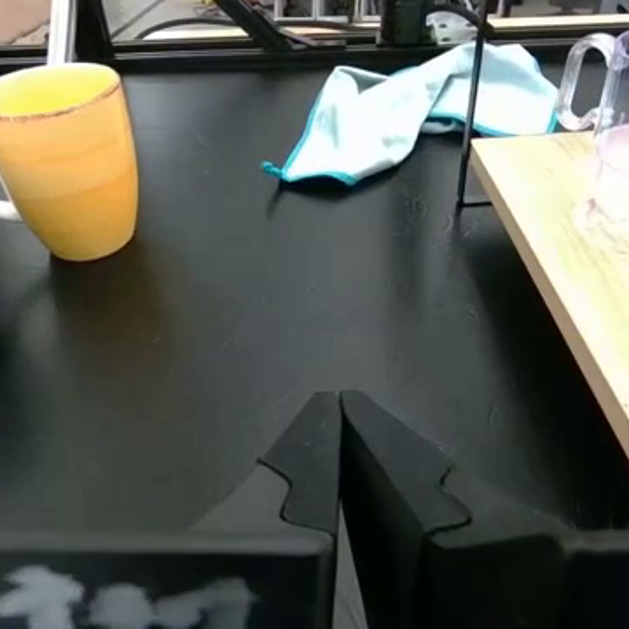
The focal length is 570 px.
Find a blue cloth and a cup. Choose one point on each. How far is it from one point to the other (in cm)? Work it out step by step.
Blue cloth: pixel (376, 110), depth: about 47.6 cm
Cup: pixel (51, 130), depth: about 29.9 cm
Offset across the image: about 21.5 cm
Depth offset = 47.6 - 29.9 = 17.7 cm
Total distance = sqrt(offset across the image^2 + depth offset^2) = sqrt(21.5^2 + 17.7^2) = 27.8 cm
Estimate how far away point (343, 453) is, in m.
0.084
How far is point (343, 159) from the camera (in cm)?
42.7
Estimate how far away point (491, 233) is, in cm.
36.3
